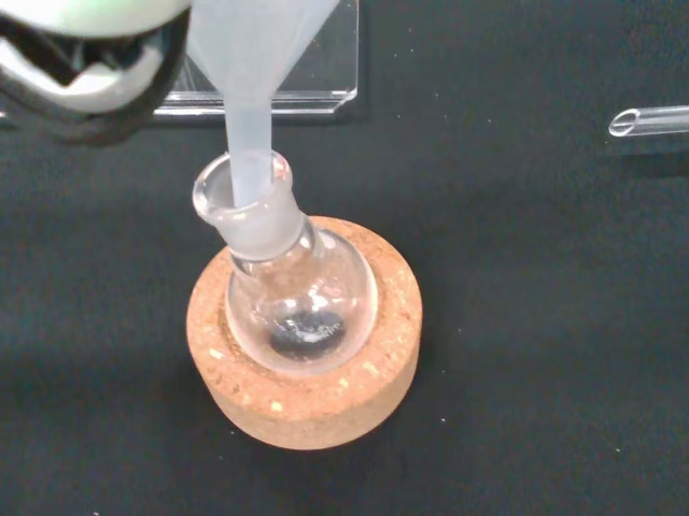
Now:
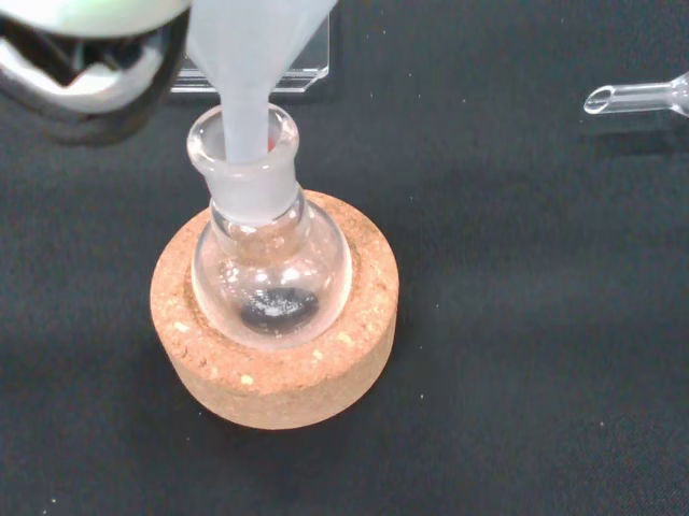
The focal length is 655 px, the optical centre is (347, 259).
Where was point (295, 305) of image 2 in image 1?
[323, 332]
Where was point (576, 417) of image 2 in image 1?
[593, 443]
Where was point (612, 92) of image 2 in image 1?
[637, 115]
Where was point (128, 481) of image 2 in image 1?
[166, 496]
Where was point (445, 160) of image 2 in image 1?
[469, 182]
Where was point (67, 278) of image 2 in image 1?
[108, 299]
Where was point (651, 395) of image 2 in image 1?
[668, 422]
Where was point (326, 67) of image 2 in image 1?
[355, 89]
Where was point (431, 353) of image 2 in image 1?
[453, 377]
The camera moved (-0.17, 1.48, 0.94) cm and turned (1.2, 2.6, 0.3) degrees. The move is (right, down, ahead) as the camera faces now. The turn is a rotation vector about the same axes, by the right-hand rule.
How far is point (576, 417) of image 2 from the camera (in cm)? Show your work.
Match in image 1: (593, 443)
Lens distortion: small
Corrected for the turn = (593, 443) rotated by (-1.2, -2.6, -0.3) degrees = (562, 454)
Disparity in y = 454 - 417 = 37 px
Pixels from centre = 454 - 259 = 195 px
Depth = (focal length * move down - pixels from centre * move ahead) / disparity = (655 * 1.48 - 195 * 0.94) / 37 = (969.4 - 183.3) / 37 = 786.1 / 37 = 21.2 cm
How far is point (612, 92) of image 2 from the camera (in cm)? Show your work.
Match in image 1: (637, 115)
Lens distortion: small
Corrected for the turn = (637, 115) rotated by (-1.2, -2.6, -0.3) degrees = (600, 130)
Disparity in y = 130 - 92 = 38 px
Pixels from centre = 130 - 259 = -129 px
Depth = (focal length * move down - pixels from centre * move ahead) / disparity = (655 * 1.48 - (-129) * 0.94) / 38 = (969.4 - (-121.26)) / 38 = 1090.66 / 38 = 28.7 cm
